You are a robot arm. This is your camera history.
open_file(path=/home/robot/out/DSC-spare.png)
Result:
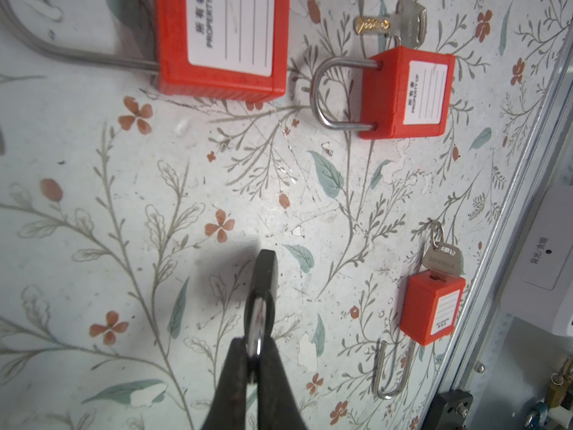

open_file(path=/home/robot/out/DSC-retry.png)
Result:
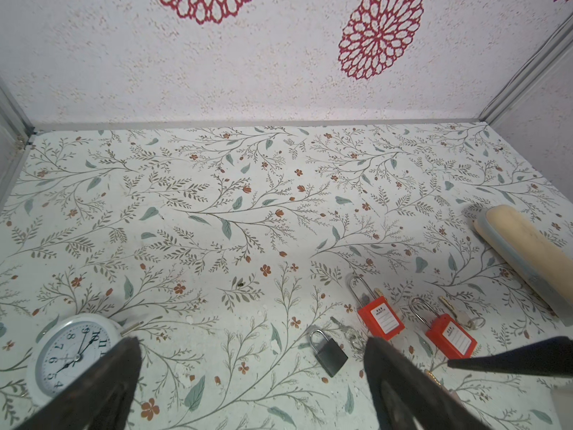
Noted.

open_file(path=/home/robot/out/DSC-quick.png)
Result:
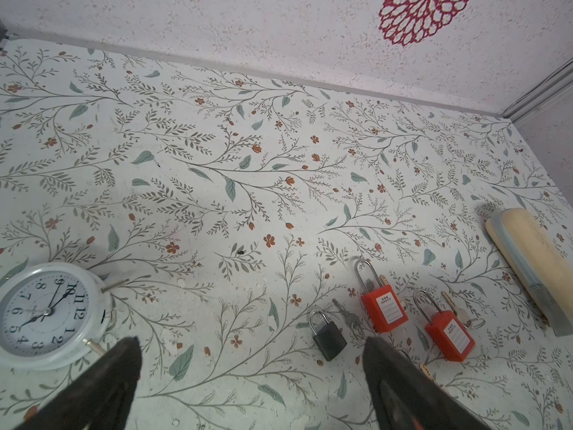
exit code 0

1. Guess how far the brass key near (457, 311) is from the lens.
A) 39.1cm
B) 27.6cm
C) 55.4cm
A
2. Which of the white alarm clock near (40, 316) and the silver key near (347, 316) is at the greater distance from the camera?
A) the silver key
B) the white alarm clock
A
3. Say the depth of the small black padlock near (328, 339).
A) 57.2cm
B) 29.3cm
B
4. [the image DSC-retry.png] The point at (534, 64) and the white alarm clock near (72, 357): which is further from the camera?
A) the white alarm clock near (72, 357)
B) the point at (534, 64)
B
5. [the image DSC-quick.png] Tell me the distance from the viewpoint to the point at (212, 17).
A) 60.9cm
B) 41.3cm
B
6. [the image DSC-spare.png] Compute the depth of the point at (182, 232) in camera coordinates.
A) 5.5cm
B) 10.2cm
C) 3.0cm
B
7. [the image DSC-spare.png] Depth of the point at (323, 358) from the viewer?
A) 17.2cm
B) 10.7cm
A
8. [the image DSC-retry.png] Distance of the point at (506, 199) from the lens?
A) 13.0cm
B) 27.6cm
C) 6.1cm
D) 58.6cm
D
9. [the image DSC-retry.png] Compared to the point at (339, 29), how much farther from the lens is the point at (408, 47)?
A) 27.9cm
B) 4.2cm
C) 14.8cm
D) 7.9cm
D
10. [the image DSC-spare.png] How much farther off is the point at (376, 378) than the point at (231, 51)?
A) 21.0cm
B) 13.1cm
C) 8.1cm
B
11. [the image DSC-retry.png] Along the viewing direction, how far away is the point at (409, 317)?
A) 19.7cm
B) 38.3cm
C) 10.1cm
B
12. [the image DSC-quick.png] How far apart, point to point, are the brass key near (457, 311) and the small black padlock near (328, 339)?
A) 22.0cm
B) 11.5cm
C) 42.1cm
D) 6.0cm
A
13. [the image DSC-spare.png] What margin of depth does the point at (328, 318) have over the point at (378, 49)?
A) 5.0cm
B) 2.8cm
B
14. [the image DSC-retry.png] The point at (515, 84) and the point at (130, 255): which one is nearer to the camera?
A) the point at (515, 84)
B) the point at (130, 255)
B
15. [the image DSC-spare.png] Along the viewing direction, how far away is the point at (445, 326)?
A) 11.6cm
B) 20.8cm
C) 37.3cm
B
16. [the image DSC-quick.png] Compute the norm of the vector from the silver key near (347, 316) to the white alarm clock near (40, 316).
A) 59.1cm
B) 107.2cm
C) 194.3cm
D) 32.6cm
D
